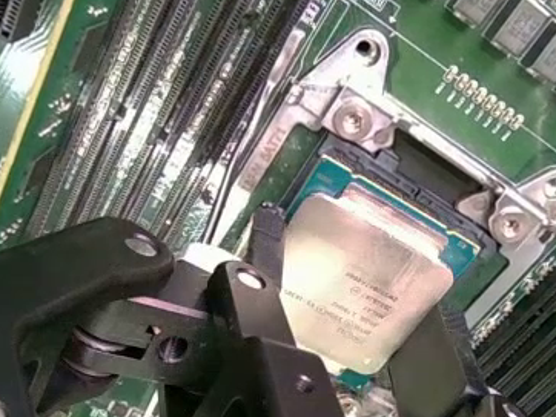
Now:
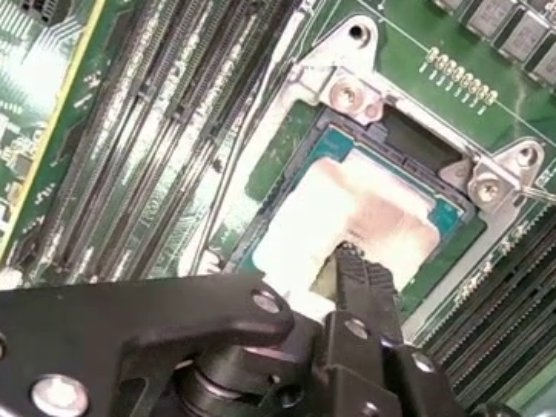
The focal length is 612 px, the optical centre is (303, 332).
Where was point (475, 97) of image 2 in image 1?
[498, 121]
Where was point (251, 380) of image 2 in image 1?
moved
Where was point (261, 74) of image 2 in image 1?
[256, 95]
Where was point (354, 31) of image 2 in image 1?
[361, 47]
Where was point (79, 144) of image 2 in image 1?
[49, 174]
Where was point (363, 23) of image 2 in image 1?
[372, 38]
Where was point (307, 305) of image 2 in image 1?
hidden
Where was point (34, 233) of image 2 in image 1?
hidden
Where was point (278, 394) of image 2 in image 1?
moved
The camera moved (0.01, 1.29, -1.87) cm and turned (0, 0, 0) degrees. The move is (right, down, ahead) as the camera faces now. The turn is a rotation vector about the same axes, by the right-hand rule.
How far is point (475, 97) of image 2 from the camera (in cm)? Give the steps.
Match in image 1: (498, 121)
Lens distortion: small
With the camera's turn undone = (498, 121) rotated by (0, 0, 0) degrees = (498, 121)
Shift in y = 121 − 97 = 24 px
Pixels from centre = 121 − 332 = -211 px
Depth = (focal length × move down − pixels from centre × move ahead) ÷ shift = (612 × 1.29 − (-211) × (-1.87)) ÷ 24 = (789.48 − 394.57) ÷ 24 = 394.91 ÷ 24 = 16.5 cm
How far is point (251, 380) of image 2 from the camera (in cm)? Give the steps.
Match in image 1: it moved, so can't triangulate
Estimated depth ≈ 11.0 cm
